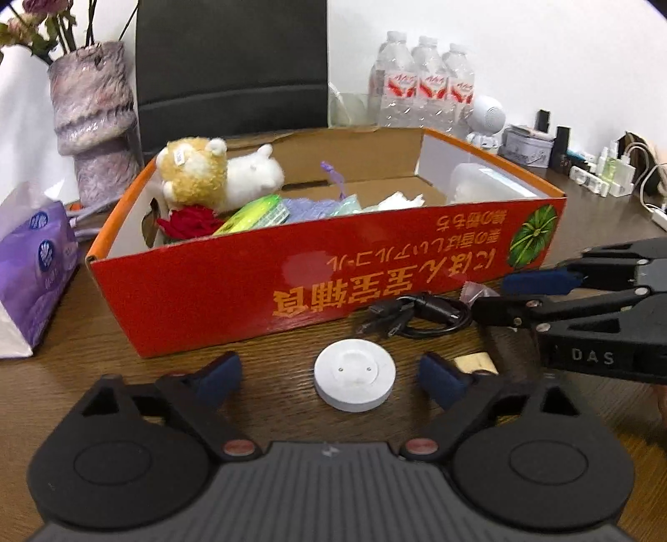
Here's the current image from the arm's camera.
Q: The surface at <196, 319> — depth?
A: 15.1 cm
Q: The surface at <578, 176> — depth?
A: 49.6 cm
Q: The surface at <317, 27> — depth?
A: 29.6 cm
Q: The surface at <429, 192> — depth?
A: 35.7 cm
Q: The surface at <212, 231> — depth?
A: 22.1 cm
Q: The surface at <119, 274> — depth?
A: 11.9 cm
